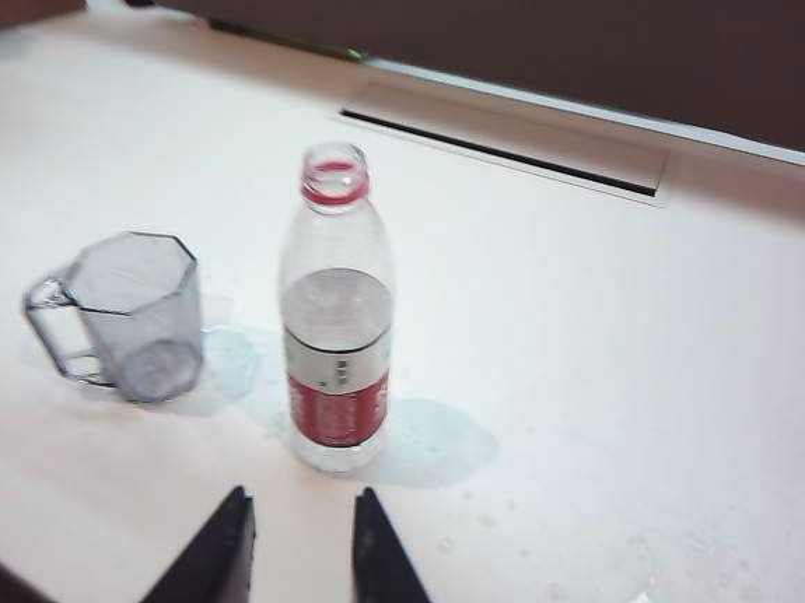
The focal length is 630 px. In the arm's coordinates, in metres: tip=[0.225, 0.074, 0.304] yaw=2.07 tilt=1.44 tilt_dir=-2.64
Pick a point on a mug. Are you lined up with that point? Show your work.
Mug: pixel (130, 284)
Going straight down, the gripper lands: below the picture
Offset right in the picture: about -0.153 m
Offset up in the picture: about 0.278 m
Picture right, in the arm's axes = (cos(yaw), sin(yaw)) = (cos(2.07), sin(2.07)) = (-0.479, 0.878)
Picture up, in the arm's axes = (-sin(yaw), cos(yaw)) = (-0.878, -0.479)
Move = offset right * picture right + offset up * picture up = -0.153 * (-0.479, 0.878) + 0.278 * (-0.878, -0.479) = (-0.171, -0.267) m
New position = tip + move = (0.225, 0.074) + (-0.171, -0.267) = (0.054, -0.193) m
Length of the move = sqrt((-0.171)^2 + (-0.267)^2) = 0.317 m
Lined up (within 0.02 m)? 0.317 >= 0.02, so no
